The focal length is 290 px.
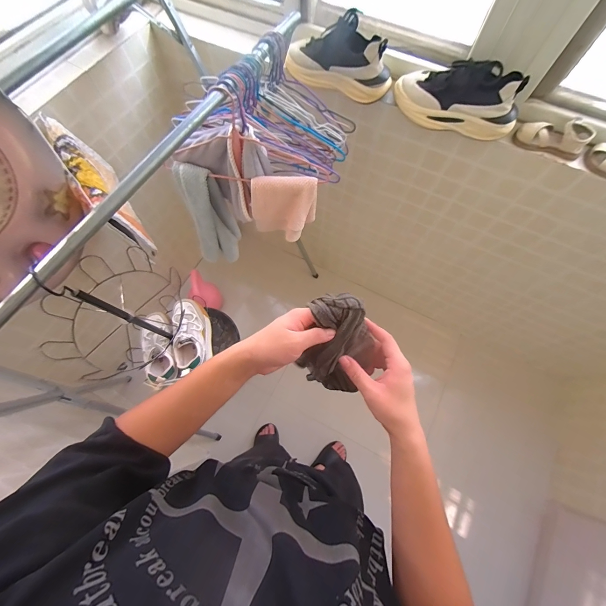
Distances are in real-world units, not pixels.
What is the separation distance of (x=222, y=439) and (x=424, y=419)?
1.076m

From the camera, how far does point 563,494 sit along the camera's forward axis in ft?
4.450

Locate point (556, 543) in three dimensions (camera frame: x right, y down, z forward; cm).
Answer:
(111.3, 105.3, 127.3)

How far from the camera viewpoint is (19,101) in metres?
0.738

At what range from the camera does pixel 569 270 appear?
3.254 feet

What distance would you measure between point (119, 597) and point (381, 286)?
1.577 m

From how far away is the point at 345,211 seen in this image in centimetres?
124.3

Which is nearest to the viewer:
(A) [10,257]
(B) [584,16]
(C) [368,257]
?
(B) [584,16]

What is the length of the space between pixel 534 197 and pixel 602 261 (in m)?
0.335

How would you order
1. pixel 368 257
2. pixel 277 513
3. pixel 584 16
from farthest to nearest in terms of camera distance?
pixel 368 257 > pixel 584 16 > pixel 277 513

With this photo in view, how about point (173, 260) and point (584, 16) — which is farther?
point (173, 260)

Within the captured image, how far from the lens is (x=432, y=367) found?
1588mm

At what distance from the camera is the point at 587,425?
1.406 meters

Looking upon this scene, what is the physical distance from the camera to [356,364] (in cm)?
39.3

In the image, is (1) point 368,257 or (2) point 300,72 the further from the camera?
(1) point 368,257

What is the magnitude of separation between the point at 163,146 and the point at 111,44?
68.0 centimetres

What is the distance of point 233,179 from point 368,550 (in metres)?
0.769

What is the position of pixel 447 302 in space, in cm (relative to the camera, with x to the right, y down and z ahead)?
(68.7, -0.3, 137.7)

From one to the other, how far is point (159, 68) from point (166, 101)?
4.15 inches

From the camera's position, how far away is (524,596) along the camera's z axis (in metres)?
1.170

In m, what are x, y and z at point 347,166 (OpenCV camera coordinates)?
(0.158, -0.481, 1.026)

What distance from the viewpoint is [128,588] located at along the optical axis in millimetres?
212

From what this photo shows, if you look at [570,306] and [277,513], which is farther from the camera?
[570,306]
